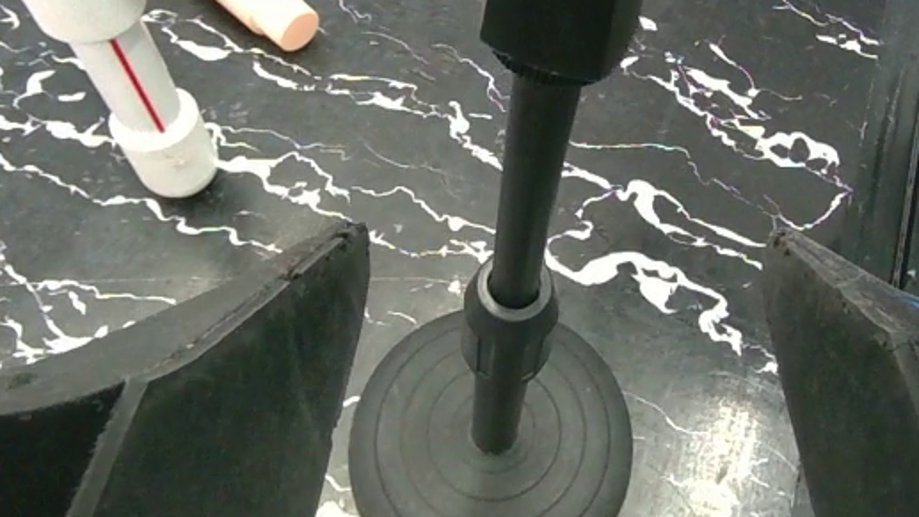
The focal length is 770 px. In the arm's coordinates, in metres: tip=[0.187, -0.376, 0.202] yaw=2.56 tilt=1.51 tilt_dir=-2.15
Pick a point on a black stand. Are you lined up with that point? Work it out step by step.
Black stand: at (491, 427)
Spot straight below the gripper: (562, 242)
Offset right in the picture ≈ -0.009 m
Offset up in the picture ≈ 0.001 m
Picture right, in the arm's axes = (cos(yaw), sin(yaw)) = (cos(2.56), sin(2.56)) = (-0.836, 0.549)
Picture up, in the arm's axes = (-sin(yaw), cos(yaw)) = (-0.549, -0.836)
Move = offset right · picture right + offset up · picture up = -0.009 · (-0.836, 0.549) + 0.001 · (-0.549, -0.836) = (0.007, -0.006) m
Target = tip + move = (0.187, -0.376) + (0.007, -0.006) = (0.194, -0.382) m
Length of the move = √(0.007² + (-0.006)²) = 0.009 m
Lined up (within 0.02 m)? 0.009 < 0.02, so yes
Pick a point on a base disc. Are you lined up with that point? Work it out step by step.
Base disc: at (464, 509)
Spot straight below the gripper: (562, 242)
Offset right in the picture ≈ -0.016 m
Offset up in the picture ≈ -0.012 m
Picture right, in the arm's axes = (cos(yaw), sin(yaw)) = (cos(2.56), sin(2.56)) = (-0.836, 0.549)
Picture up, in the arm's axes = (-sin(yaw), cos(yaw)) = (-0.549, -0.836)
Move = offset right · picture right + offset up · picture up = -0.016 · (-0.836, 0.549) + (-0.012) · (-0.549, -0.836) = (0.020, 0.001) m
Target = tip + move = (0.187, -0.376) + (0.020, 0.001) = (0.207, -0.375) m
Length of the move = √(0.020² + 0.001²) = 0.02002 m
Lined up (within 0.02 m)? 0.02002 ≥ 0.02, so no
